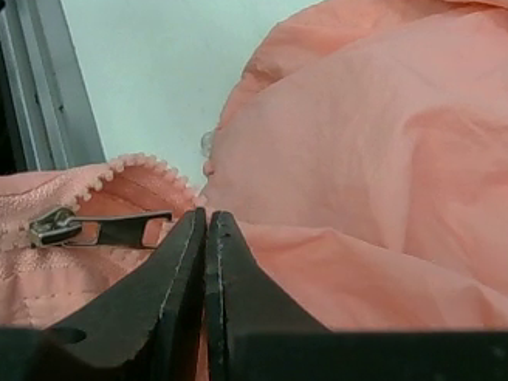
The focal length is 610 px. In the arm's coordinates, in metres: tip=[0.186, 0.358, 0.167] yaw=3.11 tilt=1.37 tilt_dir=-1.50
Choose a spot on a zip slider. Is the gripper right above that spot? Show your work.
Zip slider: pixel (59, 228)
Where the gripper would land: (345, 313)
Error right in the picture ≈ -0.022 m
Error up in the picture ≈ -0.006 m (measured in the arm's xy plane; from this camera angle, the point appears above the landing spot)
Picture right, in the arm's axes = (cos(yaw), sin(yaw)) = (cos(3.11), sin(3.11)) = (-1.000, 0.032)
Picture up, in the arm's axes = (-sin(yaw), cos(yaw)) = (-0.032, -1.000)
Move = error right × picture right + error up × picture up = -0.022 × (-1.000, 0.032) + (-0.006) × (-0.032, -1.000) = (0.022, 0.005) m
Goal = tip + move = (0.186, 0.358) + (0.022, 0.005) = (0.208, 0.363) m
Length of the move = √(0.022² + 0.005²) = 0.023 m
Lined up (within 0.02 m)? 0.023 ≥ 0.02, so no
